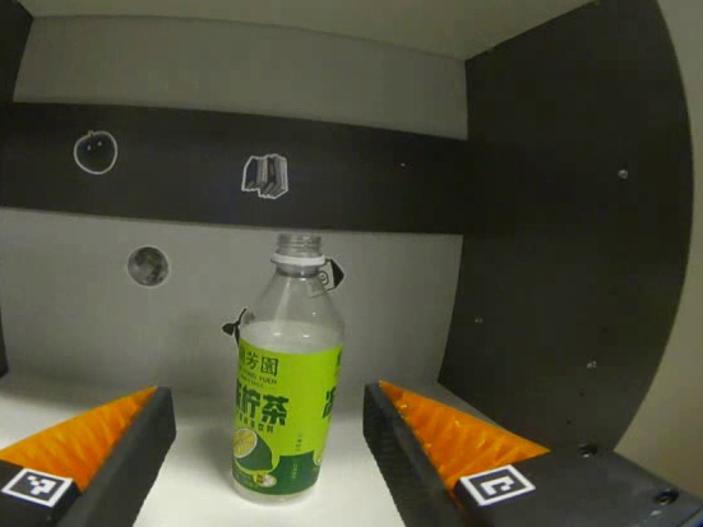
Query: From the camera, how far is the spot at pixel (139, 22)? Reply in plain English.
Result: I'd estimate 0.289 meters.
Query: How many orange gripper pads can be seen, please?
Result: There are two orange gripper pads.
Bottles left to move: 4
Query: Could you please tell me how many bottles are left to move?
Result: 4 bottles are left.
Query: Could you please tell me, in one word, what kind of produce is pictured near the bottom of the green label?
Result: Lemon
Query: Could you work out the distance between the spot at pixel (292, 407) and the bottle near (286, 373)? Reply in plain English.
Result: Approximately 0.029 meters.
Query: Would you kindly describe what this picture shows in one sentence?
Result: A clear plastic bottle with a green label stands uncapped on a white surface between two gripper fingers, in front of a grey and black backing with a few stickers on it.
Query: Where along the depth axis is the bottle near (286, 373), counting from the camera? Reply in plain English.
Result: 0.239 meters, roughly.
